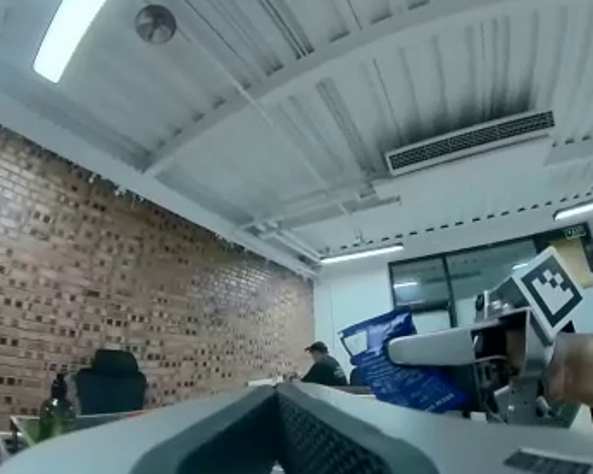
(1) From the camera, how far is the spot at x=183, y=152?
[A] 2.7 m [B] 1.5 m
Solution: A
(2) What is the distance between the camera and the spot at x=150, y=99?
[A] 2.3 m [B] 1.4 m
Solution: A
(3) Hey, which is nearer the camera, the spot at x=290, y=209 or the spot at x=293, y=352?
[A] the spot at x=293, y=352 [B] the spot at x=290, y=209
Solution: B
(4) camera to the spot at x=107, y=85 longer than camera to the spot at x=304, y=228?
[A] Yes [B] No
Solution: B
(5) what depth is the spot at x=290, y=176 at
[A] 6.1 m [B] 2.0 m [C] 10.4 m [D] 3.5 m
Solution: D
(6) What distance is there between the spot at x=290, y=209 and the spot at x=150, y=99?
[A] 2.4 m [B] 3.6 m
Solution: A
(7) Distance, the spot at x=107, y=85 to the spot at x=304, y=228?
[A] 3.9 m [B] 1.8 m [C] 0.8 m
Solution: A
